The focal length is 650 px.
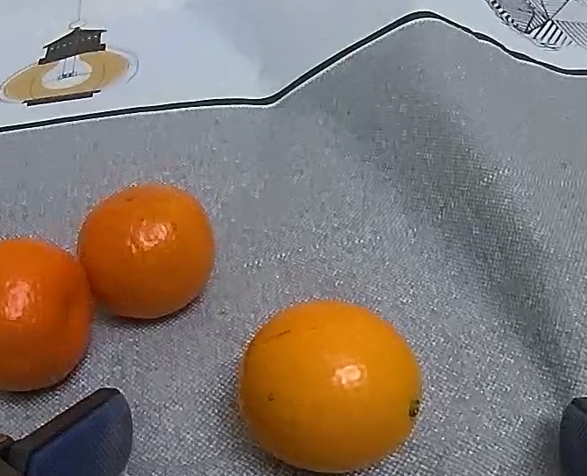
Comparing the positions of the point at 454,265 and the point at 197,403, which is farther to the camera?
the point at 454,265

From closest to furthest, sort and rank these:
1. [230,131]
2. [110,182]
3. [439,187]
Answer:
[439,187] < [110,182] < [230,131]

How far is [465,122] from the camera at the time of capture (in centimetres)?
20.5

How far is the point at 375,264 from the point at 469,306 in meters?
0.030

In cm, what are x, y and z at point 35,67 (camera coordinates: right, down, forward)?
(-12.5, -8.2, 29.2)

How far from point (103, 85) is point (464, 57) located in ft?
0.494

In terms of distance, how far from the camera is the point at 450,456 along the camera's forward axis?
0.438ft

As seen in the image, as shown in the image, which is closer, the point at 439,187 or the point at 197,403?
the point at 197,403

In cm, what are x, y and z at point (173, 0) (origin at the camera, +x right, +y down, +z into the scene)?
(-6.5, -12.5, 32.9)

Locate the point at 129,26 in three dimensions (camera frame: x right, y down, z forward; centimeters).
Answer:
(-8.4, -10.6, 31.4)

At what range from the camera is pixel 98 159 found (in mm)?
229

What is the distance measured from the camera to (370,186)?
0.205 m

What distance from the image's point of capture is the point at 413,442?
0.137 metres

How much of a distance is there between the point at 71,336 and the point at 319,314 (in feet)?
0.204

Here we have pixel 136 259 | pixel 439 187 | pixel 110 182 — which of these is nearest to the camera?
pixel 136 259

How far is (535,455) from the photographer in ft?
0.429

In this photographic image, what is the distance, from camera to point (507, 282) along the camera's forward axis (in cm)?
16.7

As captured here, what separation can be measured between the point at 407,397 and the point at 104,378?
0.075 metres

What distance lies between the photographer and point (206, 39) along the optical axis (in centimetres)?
29.9

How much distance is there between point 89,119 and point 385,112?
11.7cm

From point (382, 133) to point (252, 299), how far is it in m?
0.080

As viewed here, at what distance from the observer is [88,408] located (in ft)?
0.388

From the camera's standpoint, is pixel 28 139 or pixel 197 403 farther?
pixel 28 139
